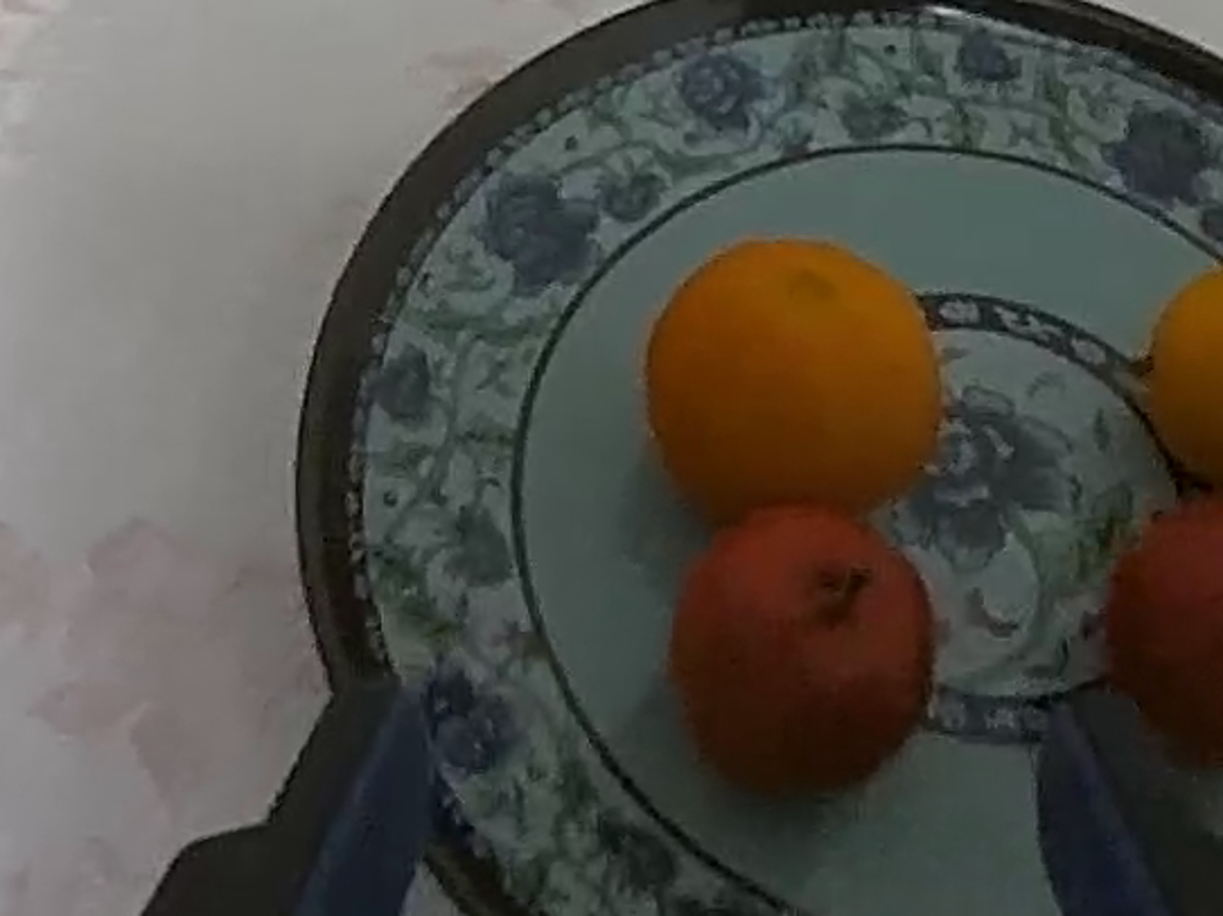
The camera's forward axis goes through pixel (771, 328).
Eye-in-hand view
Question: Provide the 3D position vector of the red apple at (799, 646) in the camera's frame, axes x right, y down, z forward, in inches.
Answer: (0.3, 1.1, 5.4)

